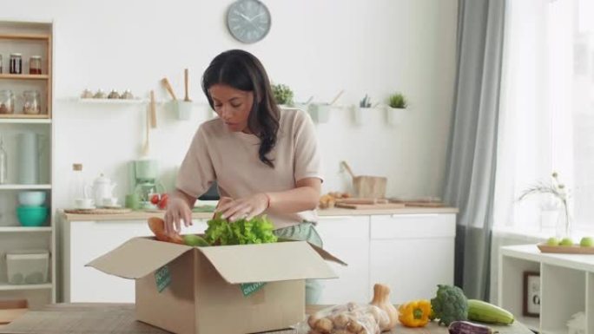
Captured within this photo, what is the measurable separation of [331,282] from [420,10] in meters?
1.93

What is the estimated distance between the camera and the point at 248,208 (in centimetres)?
186

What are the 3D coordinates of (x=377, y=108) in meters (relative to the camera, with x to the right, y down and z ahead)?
(0.51, -0.38, 5.32)

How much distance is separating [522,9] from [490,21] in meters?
0.21

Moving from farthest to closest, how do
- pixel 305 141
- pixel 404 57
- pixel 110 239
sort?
pixel 404 57, pixel 110 239, pixel 305 141

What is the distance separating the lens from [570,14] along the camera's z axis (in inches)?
173

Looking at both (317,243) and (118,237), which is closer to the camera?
(317,243)

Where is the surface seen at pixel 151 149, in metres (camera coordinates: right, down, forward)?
(-0.86, -0.10, 4.90)

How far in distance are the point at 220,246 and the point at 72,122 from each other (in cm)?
332

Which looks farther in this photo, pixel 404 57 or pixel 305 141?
pixel 404 57

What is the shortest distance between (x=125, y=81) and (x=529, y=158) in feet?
7.73

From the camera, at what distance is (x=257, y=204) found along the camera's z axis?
192cm

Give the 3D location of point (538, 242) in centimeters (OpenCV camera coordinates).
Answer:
(127, 40, 435)

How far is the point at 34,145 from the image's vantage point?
4613 mm

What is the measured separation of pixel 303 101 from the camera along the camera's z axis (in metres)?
5.17

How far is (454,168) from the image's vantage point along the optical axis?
17.0 feet

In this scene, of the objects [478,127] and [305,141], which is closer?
[305,141]

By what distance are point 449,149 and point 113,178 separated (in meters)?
2.10

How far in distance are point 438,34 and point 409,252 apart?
1.52 meters

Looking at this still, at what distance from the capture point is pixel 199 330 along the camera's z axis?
1.68m

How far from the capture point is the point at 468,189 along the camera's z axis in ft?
16.5

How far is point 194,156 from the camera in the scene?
228 centimetres

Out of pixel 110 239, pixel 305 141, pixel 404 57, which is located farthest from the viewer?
pixel 404 57
